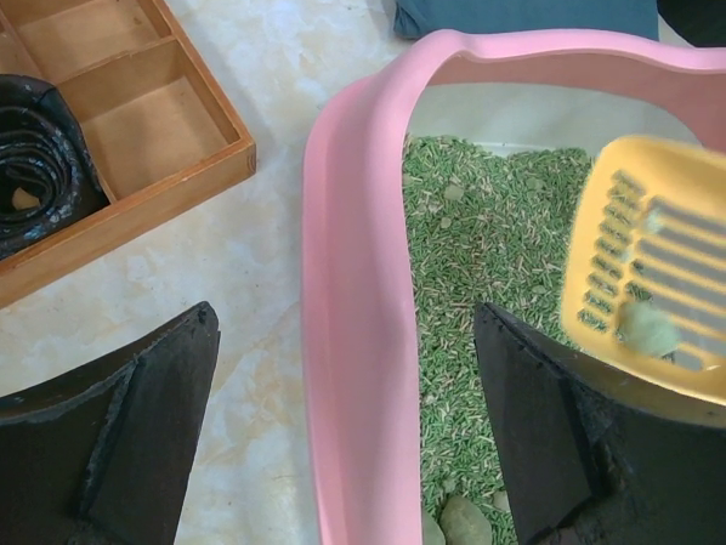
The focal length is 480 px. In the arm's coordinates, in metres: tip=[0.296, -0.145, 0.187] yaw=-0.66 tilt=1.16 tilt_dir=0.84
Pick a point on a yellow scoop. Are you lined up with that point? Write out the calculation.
Yellow scoop: pixel (644, 299)
Spot straight below the gripper: (320, 342)
Gap right in the image ≈ 0.139 m
Gap up in the image ≈ 0.015 m
Image right, in the arm's axes = (cos(yaw), sin(yaw)) = (cos(-0.66), sin(-0.66)) = (0.790, -0.613)
Image up, in the arm's axes = (-sin(yaw), cos(yaw)) = (0.613, 0.790)
Move = gap right × image right + gap up × image up = 0.139 × (0.790, -0.613) + 0.015 × (0.613, 0.790) = (0.119, -0.073) m
Target = tip + move = (0.296, -0.145) + (0.119, -0.073) = (0.415, -0.218) m
Length of the move = √(0.119² + (-0.073)²) = 0.140 m
Lined up (within 0.02 m)? 0.140 ≥ 0.02, so no
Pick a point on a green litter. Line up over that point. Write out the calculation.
Green litter: pixel (489, 217)
Spot straight below the gripper: (320, 342)
Gap right in the image ≈ 0.121 m
Gap up in the image ≈ 0.092 m
Image right, in the arm's axes = (cos(yaw), sin(yaw)) = (cos(-0.66), sin(-0.66)) = (0.790, -0.613)
Image up, in the arm's axes = (-sin(yaw), cos(yaw)) = (0.613, 0.790)
Move = gap right × image right + gap up × image up = 0.121 × (0.790, -0.613) + 0.092 × (0.613, 0.790) = (0.152, -0.001) m
Target = tip + move = (0.296, -0.145) + (0.152, -0.001) = (0.448, -0.146) m
Length of the move = √(0.152² + (-0.001)²) = 0.152 m
Lined up already (within 0.02 m)? 0.152 ≥ 0.02, so no
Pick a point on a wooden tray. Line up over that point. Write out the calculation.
Wooden tray: pixel (90, 28)
Spot straight below the gripper: (320, 342)
Gap right in the image ≈ -0.161 m
Gap up in the image ≈ 0.223 m
Image right, in the arm's axes = (cos(yaw), sin(yaw)) = (cos(-0.66), sin(-0.66)) = (0.790, -0.613)
Image up, in the arm's axes = (-sin(yaw), cos(yaw)) = (0.613, 0.790)
Move = gap right × image right + gap up × image up = -0.161 × (0.790, -0.613) + 0.223 × (0.613, 0.790) = (0.010, 0.275) m
Target = tip + move = (0.296, -0.145) + (0.010, 0.275) = (0.306, 0.130) m
Length of the move = √(0.010² + 0.275²) = 0.275 m
Lined up already (within 0.02 m)? 0.275 ≥ 0.02, so no
